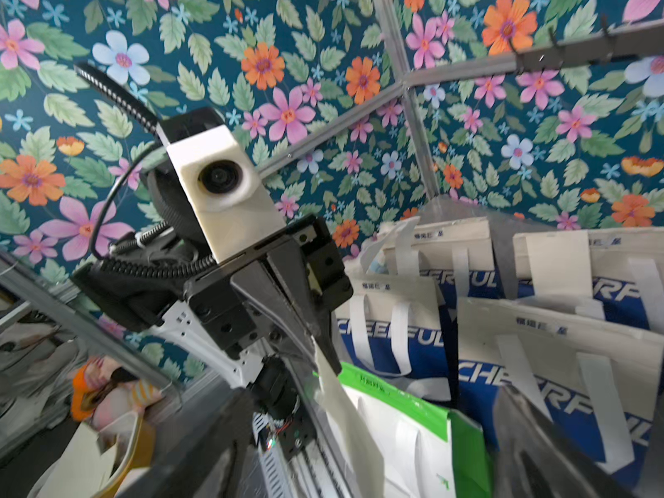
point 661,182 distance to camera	44.4 centimeters
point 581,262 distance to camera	33.2 centimeters
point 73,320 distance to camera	69.8 centimeters
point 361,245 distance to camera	98.6 centimeters
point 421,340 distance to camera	43.0 centimeters
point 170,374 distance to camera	84.0 centimeters
